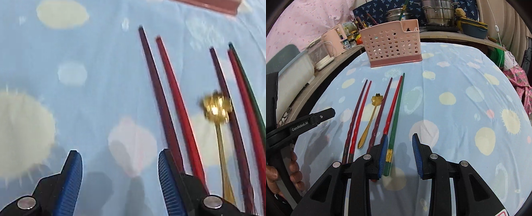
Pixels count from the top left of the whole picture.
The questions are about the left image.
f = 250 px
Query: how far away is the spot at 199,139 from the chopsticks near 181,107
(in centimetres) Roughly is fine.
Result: Roughly 3 cm in a straight line.
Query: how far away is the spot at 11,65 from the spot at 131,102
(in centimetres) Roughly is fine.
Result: Roughly 10 cm in a straight line.
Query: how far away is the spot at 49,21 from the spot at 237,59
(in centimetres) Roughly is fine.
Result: Roughly 20 cm in a straight line.
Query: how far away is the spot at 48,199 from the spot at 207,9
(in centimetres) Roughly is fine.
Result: Roughly 30 cm in a straight line.
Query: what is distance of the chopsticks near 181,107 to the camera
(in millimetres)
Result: Maybe 191 mm.
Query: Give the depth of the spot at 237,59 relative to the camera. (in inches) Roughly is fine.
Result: The depth is 10 in.
